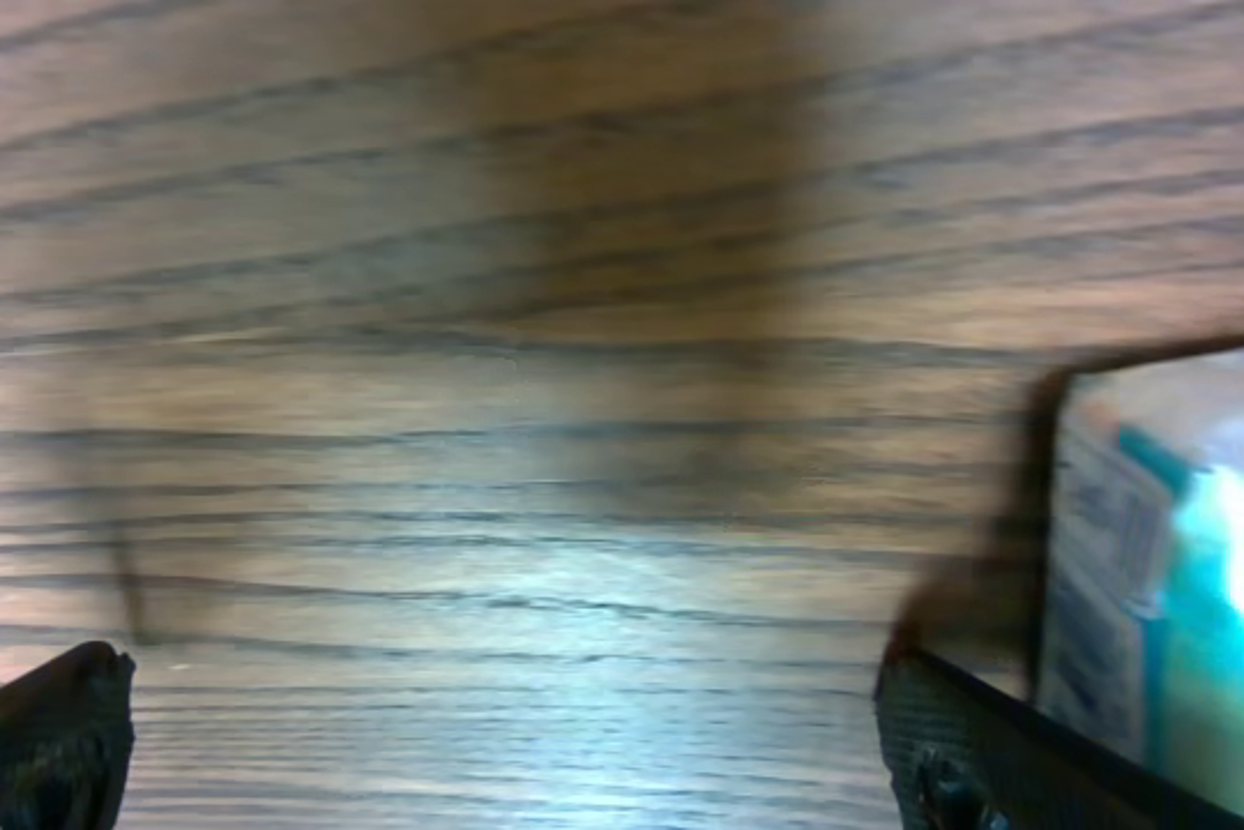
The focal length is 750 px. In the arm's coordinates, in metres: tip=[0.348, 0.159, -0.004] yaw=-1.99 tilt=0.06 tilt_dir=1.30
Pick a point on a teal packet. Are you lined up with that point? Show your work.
Teal packet: at (1153, 678)
Where the gripper would land: (523, 660)
Gap right in the image ≈ 0.060 m
Gap up in the image ≈ 0.019 m (as if seen from straight overhead; perspective puts the point's pixel below the landing spot)
Image right, in the arm's axes = (cos(yaw), sin(yaw)) = (cos(-1.99), sin(-1.99)) = (-0.407, -0.913)
Image up, in the arm's axes = (-sin(yaw), cos(yaw)) = (0.913, -0.407)
Move = gap right · image right + gap up · image up = 0.060 · (-0.407, -0.913) + 0.019 · (0.913, -0.407) = (-0.007, -0.063) m
Target = tip + move = (0.348, 0.159) + (-0.007, -0.063) = (0.341, 0.096) m
Length of the move = √((-0.007)² + (-0.063)²) = 0.063 m
Lined up (within 0.02 m)? 0.063 ≥ 0.02, so no
